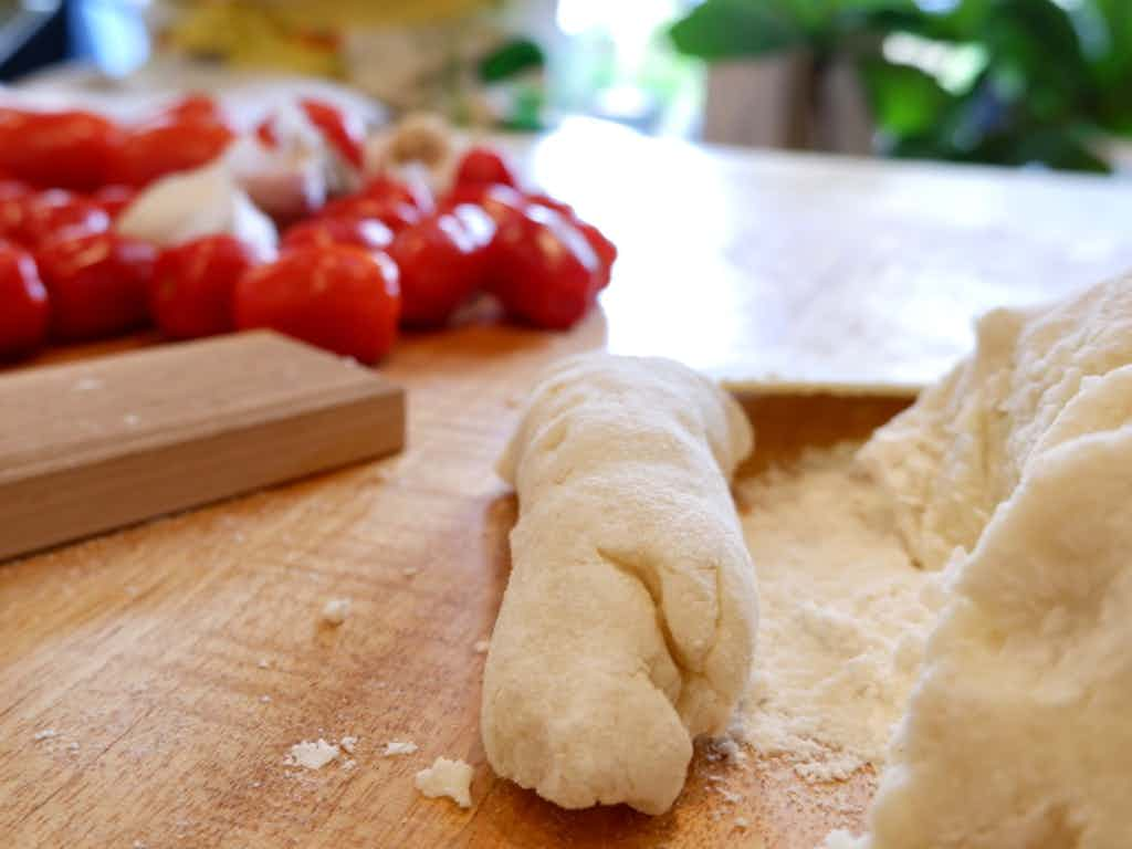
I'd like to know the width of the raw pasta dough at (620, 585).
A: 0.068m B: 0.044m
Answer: B
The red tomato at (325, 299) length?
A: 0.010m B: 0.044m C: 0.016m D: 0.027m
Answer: B
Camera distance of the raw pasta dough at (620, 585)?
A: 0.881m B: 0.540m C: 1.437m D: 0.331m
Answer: D
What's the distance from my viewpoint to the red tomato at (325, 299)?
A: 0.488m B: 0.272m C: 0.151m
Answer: A
